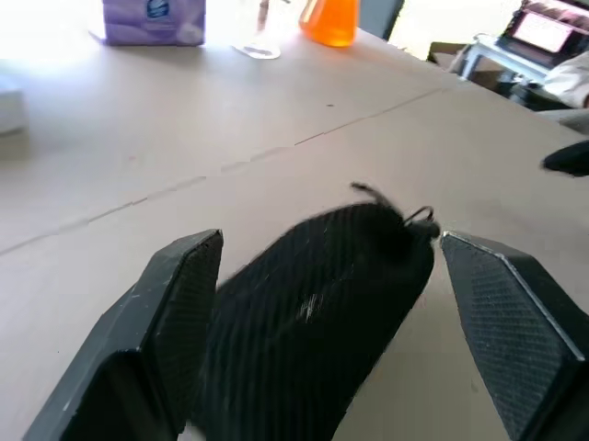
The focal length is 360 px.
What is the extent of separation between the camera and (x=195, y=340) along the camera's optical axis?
0.08 m

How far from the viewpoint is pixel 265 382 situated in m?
0.12

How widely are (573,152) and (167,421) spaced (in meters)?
0.34

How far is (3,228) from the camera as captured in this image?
188 mm

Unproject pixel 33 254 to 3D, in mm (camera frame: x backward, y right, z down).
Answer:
(-180, -132, 16)

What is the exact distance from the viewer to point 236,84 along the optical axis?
1.318 feet

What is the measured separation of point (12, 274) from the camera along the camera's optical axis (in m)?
0.17

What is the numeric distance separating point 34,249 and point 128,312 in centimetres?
15.8

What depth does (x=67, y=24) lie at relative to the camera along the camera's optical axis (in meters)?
0.41

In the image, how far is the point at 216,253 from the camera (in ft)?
0.32

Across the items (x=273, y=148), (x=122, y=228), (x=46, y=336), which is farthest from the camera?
(x=273, y=148)

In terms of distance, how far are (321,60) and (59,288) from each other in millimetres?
493

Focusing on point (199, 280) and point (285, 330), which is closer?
point (199, 280)

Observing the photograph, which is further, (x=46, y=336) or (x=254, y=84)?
(x=254, y=84)

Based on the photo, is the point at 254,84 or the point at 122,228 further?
the point at 254,84

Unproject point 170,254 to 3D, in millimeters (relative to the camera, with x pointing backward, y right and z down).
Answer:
(-79, -27, 7)

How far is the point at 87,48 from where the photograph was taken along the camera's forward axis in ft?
1.25

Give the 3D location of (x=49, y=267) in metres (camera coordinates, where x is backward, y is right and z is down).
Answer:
(-0.177, -0.121, 0.023)

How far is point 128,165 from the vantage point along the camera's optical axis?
0.820ft

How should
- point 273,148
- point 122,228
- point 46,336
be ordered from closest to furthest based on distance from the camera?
1. point 46,336
2. point 122,228
3. point 273,148

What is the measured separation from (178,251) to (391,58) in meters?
0.69

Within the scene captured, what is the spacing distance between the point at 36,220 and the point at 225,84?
0.26 meters

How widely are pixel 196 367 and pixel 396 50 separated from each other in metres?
0.78
